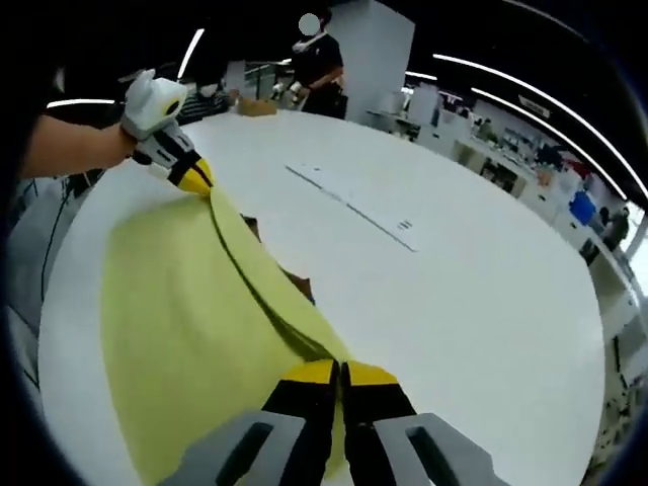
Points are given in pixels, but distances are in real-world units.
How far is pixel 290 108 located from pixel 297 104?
0.056m

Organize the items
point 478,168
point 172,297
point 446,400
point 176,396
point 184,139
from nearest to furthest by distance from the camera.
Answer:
point 176,396
point 446,400
point 172,297
point 184,139
point 478,168

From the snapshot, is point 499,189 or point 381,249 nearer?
point 381,249

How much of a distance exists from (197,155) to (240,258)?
0.197m

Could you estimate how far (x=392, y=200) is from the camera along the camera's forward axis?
12.43 inches

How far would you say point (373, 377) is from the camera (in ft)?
0.278

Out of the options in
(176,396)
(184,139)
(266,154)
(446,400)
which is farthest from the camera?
(266,154)

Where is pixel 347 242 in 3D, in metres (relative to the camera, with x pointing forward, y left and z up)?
(0.234, -0.015, 0.017)

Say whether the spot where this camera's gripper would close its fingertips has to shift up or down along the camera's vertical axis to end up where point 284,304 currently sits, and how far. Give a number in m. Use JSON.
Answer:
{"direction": "up", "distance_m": 0.023}

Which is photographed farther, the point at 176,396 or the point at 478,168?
the point at 478,168

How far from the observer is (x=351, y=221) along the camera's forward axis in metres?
0.263

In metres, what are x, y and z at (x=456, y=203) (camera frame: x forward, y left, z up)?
(0.353, -0.232, 0.105)

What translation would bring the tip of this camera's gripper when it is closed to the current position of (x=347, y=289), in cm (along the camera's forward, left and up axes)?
(6.1, -0.1, 2.8)

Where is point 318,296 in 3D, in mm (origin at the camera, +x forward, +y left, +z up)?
(180, 13, -32)

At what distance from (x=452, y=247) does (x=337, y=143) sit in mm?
449

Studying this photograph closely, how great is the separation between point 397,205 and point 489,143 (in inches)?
186.12

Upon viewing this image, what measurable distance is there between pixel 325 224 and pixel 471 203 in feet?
1.059

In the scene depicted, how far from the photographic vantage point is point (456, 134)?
5.098 ft

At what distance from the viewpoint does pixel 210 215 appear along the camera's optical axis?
236 millimetres

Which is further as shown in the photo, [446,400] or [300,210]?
[300,210]

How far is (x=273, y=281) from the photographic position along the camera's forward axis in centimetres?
16.1

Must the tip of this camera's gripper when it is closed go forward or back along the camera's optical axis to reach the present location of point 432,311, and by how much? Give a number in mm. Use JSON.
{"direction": "forward", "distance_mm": 47}

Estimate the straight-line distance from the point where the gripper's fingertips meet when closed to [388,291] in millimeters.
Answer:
77

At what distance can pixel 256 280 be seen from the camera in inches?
6.37

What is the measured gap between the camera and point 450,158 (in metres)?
1.659

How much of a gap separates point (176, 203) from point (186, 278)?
172 mm

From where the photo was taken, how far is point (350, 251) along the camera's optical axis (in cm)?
22.4
